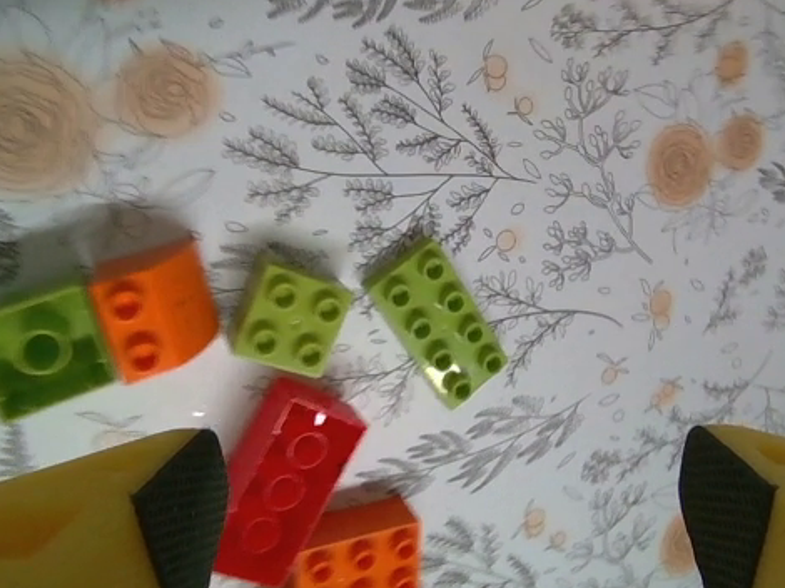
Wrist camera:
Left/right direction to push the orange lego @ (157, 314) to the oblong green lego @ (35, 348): left.
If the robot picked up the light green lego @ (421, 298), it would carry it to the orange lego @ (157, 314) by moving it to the left in the frame.
